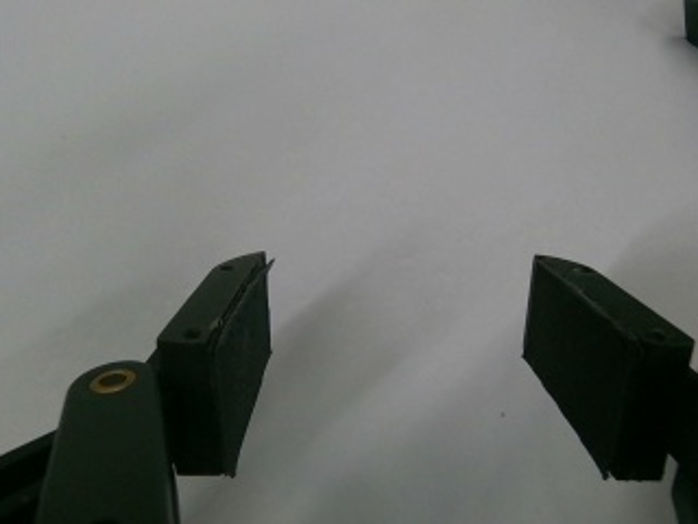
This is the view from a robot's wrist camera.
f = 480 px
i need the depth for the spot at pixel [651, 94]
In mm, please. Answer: 187 millimeters
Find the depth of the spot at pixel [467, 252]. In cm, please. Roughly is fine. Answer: 15 centimeters
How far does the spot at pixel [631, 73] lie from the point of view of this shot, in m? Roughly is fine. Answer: 0.19 meters
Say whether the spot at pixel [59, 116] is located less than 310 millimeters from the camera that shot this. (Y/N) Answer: Y
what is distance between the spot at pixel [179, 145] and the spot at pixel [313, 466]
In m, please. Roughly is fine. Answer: 0.10 meters
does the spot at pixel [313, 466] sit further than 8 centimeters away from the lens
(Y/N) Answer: Y
